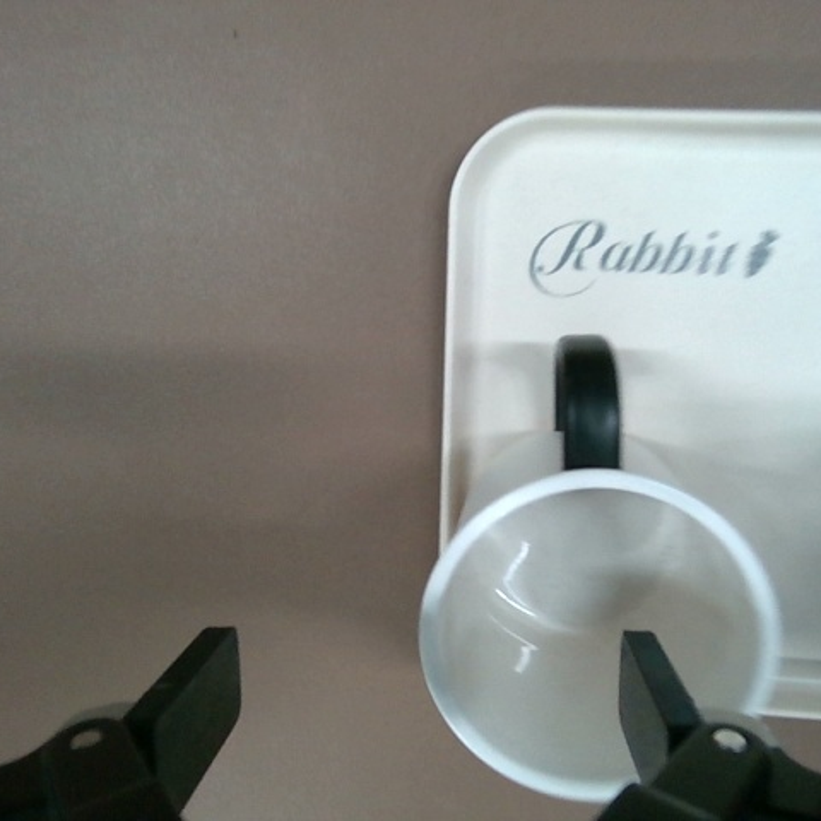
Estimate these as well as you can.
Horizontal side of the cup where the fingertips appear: left
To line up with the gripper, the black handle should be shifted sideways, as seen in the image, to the left.
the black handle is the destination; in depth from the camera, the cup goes closer
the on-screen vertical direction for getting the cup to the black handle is up
